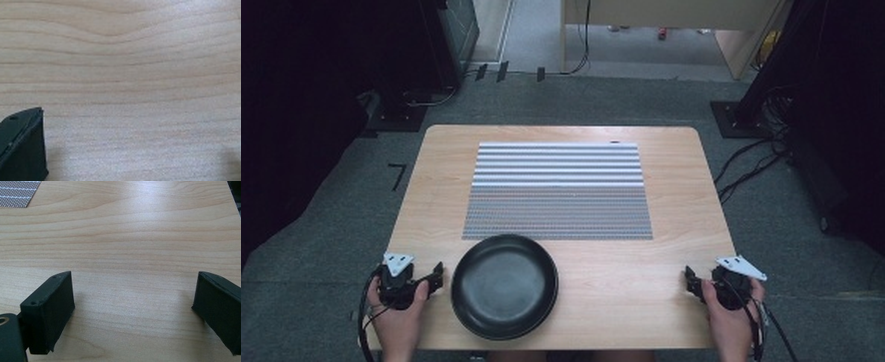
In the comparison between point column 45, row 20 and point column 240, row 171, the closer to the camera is point column 240, row 171.
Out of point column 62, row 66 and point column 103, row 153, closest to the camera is point column 103, row 153.
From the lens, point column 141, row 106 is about 118mm away.
